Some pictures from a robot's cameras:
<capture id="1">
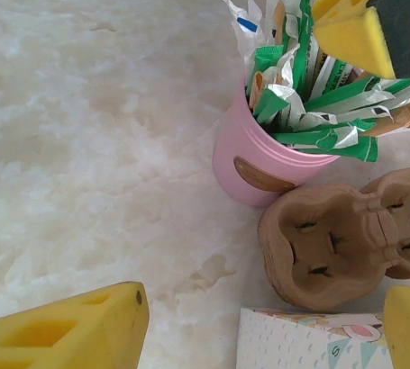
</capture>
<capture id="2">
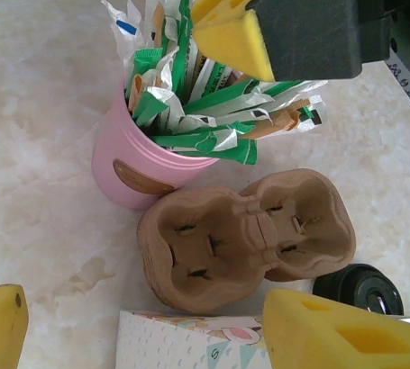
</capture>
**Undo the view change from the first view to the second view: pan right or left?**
left

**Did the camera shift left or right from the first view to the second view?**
right

